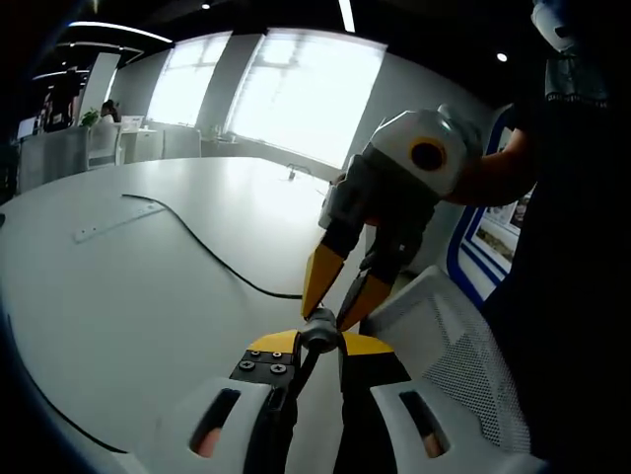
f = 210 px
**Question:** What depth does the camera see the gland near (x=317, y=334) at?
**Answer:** About 0.111 m.

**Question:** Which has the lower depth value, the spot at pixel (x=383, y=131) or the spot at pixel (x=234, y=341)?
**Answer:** The spot at pixel (x=383, y=131).

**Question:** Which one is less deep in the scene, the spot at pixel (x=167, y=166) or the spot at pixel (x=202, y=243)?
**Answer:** The spot at pixel (x=202, y=243).

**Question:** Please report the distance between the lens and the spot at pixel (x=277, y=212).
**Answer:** About 0.741 m.

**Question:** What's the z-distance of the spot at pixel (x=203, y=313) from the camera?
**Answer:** About 0.262 m.

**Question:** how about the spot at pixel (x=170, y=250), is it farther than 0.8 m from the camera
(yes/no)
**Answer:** No.

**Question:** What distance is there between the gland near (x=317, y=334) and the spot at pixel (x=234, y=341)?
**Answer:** About 0.195 m.

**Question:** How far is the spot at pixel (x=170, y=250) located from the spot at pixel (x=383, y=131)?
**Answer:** About 0.419 m.

